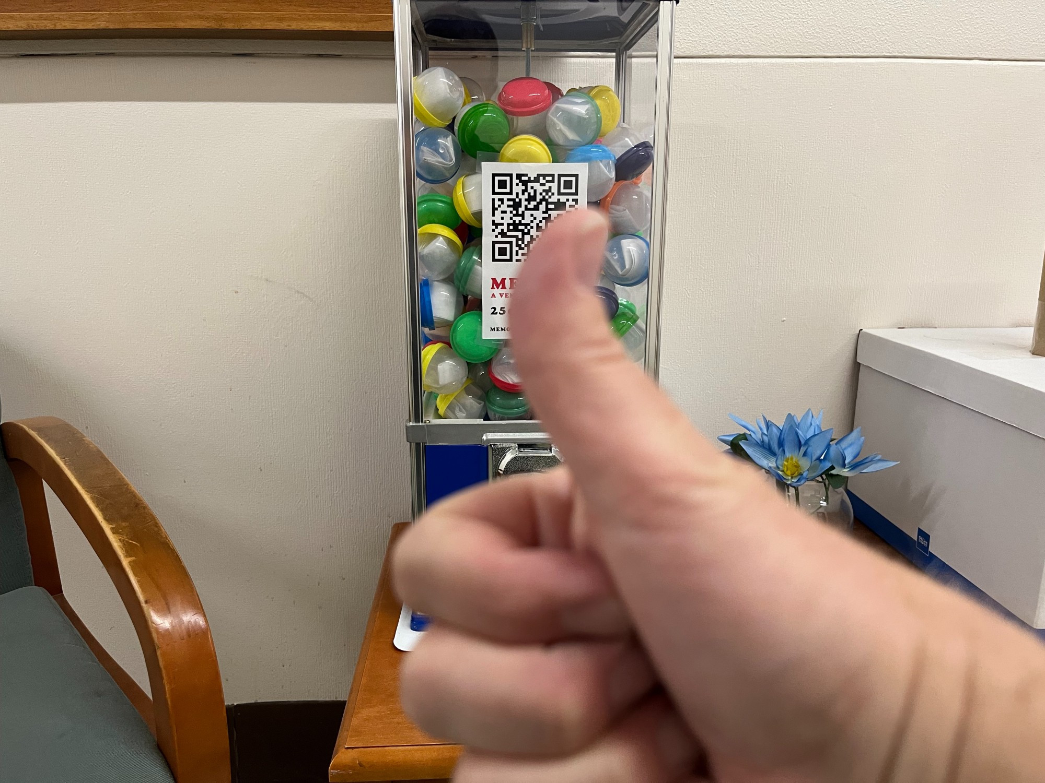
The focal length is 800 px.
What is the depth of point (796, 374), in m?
0.820
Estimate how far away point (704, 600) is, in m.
0.259
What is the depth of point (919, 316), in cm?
80.8
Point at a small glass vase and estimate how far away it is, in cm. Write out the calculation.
Position in the image: (822, 502)
Edges: (781, 484), (851, 517)
Span in pixels = sqrt((851 - 781)^2 + (517 - 484)^2) = 77 px
Real span ≈ 6.6 cm
Distance = focal length * real span / span in pixels = 800 * 6.6 / 77 = 68.6 cm
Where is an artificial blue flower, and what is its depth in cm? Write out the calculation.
Position in the image: (787, 447)
Edges: (721, 435), (824, 453)
Span in pixels = sqrt((824 - 721)^2 + (453 - 435)^2) = 105 px
Real span ≈ 8.6 cm
Distance = focal length * real span / span in pixels = 800 * 8.6 / 105 = 65.5 cm
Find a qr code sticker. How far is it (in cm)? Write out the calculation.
Position in the image: (519, 223)
Edges: (484, 336), (544, 163)
Span in pixels = sqrt((544 - 484)^2 + (336 - 163)^2) = 183 px
Real span ≈ 13.5 cm
Distance = focal length * real span / span in pixels = 800 * 13.5 / 183 = 59.0 cm
